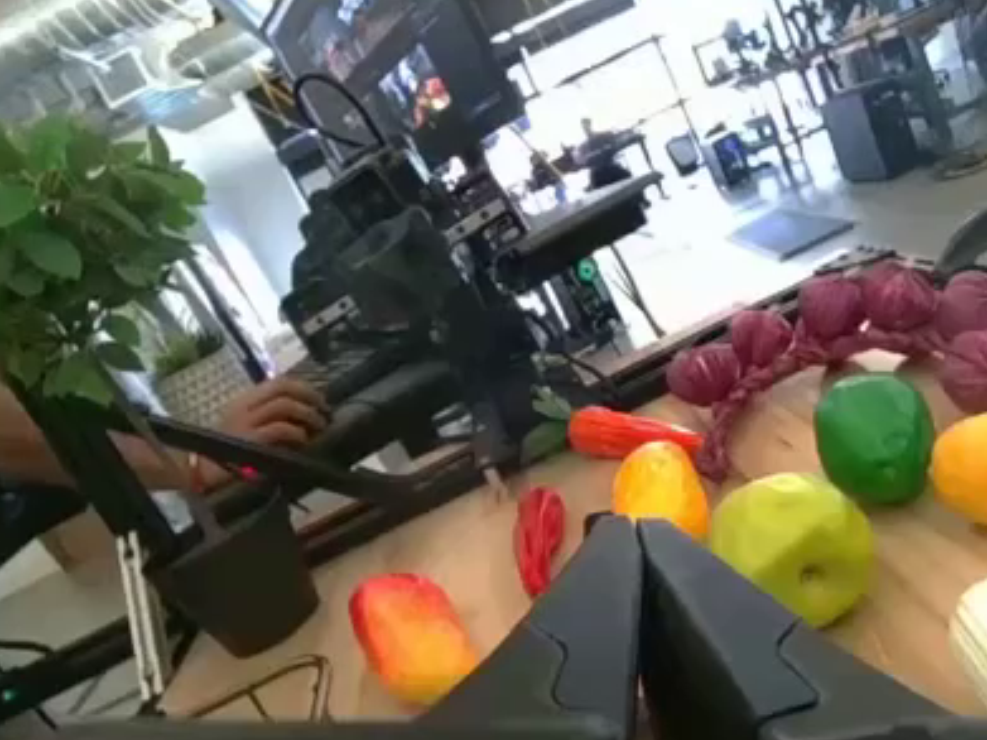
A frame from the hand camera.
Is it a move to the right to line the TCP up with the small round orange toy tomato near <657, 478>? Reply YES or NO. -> YES
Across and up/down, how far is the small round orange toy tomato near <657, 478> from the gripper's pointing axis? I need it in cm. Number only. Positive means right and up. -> 4, -16
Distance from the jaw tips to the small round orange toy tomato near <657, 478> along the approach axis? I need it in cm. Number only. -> 36
